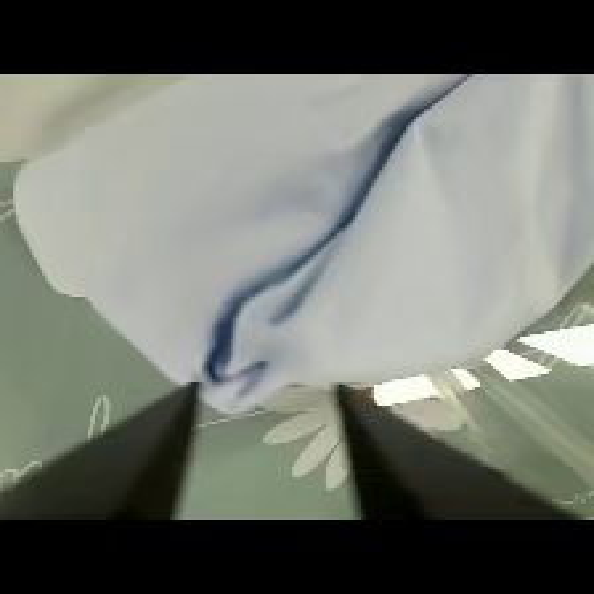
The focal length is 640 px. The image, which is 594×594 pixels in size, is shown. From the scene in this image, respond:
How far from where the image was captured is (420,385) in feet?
1.075

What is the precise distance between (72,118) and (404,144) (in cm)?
13.4

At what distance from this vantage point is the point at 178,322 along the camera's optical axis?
0.278 m

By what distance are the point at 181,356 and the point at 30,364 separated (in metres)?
0.063

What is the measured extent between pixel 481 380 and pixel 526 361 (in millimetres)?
27

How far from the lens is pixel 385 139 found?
269 mm

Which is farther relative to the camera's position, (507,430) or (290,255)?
(507,430)

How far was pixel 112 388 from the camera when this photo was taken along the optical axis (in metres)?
0.281

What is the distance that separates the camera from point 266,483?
32.5 centimetres

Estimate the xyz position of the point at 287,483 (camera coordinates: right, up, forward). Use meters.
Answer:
(0.006, -0.091, 0.329)

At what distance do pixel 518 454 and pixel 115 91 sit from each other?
0.945 feet

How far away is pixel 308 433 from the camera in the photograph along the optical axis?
0.320 m

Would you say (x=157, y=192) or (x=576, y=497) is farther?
(x=576, y=497)

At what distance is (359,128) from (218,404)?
0.139 meters

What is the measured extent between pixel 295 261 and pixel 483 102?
106mm

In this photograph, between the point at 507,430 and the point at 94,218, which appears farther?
the point at 507,430

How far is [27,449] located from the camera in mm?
281

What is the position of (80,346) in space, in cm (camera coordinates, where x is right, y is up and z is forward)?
(-8.3, -1.7, 27.0)

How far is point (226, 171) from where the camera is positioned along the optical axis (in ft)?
0.843

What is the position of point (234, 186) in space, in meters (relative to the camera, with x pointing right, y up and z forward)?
(-0.017, 0.049, 0.261)

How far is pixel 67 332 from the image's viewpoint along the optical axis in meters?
0.266
